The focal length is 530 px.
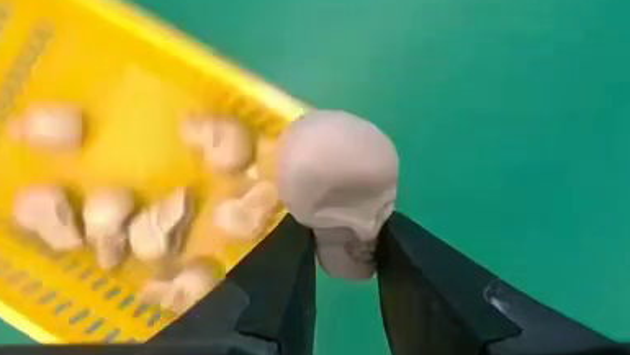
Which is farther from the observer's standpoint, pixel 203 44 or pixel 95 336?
pixel 203 44

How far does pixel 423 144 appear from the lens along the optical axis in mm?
227

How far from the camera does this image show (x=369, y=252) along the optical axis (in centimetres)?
10.4

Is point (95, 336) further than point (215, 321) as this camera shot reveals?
Yes

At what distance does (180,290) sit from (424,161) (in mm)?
112

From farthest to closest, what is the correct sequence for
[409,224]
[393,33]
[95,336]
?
[393,33], [95,336], [409,224]

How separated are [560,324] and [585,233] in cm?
18.0

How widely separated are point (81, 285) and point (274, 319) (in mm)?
164

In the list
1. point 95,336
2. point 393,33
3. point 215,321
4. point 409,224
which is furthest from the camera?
point 393,33

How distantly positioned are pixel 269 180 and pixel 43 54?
0.340 feet

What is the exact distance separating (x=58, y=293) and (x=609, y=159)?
22.7 cm

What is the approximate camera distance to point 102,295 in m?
0.203

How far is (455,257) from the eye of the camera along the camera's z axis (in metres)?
0.085

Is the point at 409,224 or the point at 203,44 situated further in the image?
the point at 203,44

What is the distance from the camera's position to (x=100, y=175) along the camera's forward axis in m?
0.212

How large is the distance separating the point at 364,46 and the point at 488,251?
0.332ft

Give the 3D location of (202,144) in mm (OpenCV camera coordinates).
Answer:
(-44, -13, 206)

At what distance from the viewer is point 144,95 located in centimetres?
21.1

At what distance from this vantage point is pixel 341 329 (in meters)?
0.223

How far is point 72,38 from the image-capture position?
0.205 m

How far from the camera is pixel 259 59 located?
231 mm

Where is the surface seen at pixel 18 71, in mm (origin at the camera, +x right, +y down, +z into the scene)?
(-118, -42, 203)

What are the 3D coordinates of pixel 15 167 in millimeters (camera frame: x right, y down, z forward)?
(-122, -4, 211)
